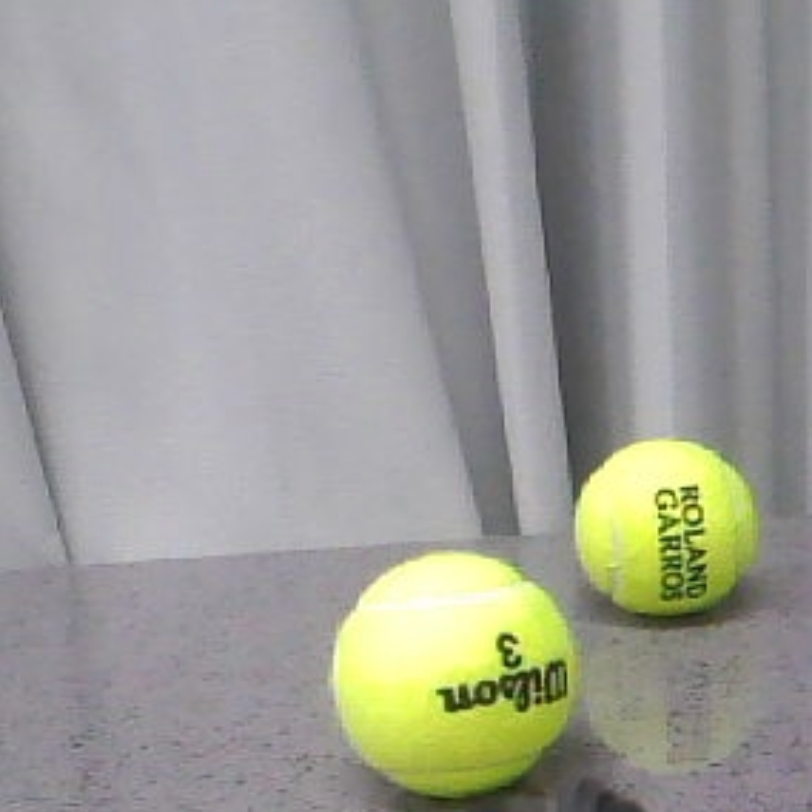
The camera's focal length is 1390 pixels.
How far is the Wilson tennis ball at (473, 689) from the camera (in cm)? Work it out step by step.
Actual size ~ 6.7 cm
Opposite edges: (353, 603), (552, 746)
Size in pixels = sqrt((552 - 353)**2 + (746 - 603)**2) = 245 px
Depth = focal length * actual size / size in pixels = 1390 * 6.7 / 245 = 38.0 cm
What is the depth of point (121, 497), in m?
0.664
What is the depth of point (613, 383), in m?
0.669
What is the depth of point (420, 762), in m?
0.370
